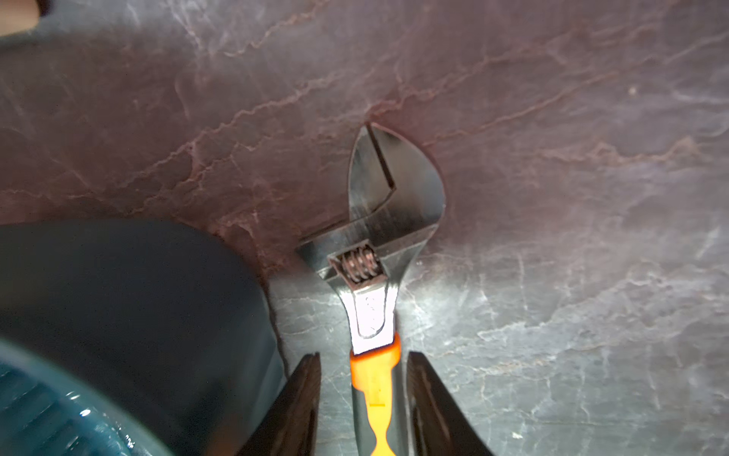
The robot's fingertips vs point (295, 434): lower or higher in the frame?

Higher

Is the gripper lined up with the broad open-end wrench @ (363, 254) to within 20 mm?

No

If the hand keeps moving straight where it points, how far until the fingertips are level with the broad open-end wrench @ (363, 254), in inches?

0.6 in

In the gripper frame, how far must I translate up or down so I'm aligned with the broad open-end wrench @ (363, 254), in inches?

1.5 in up

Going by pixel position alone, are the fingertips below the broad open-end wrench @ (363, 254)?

Yes

